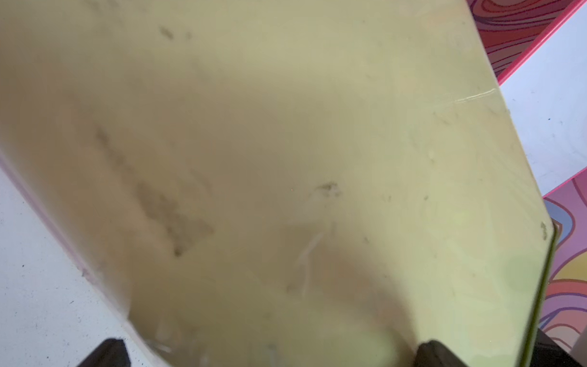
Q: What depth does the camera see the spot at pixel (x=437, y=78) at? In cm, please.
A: 13.1cm
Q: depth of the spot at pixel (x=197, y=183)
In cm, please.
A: 6.6cm
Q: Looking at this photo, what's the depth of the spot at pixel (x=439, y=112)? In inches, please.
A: 5.1in
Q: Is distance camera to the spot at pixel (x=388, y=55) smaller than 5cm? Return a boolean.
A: False
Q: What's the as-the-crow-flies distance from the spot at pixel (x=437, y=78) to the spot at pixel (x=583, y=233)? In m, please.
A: 0.617m
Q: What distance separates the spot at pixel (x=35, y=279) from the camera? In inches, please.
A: 8.6in
